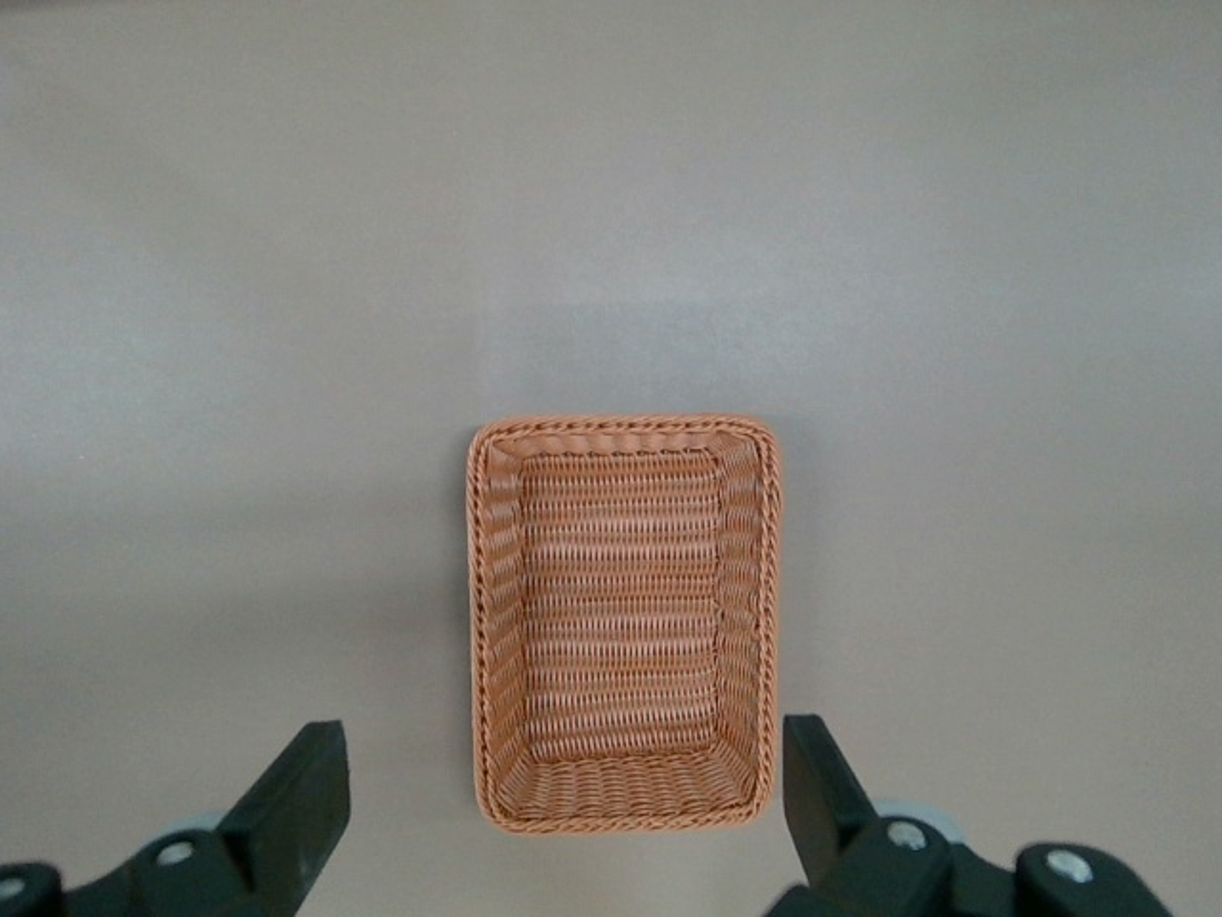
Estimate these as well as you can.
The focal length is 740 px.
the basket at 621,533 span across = 24 centimetres.
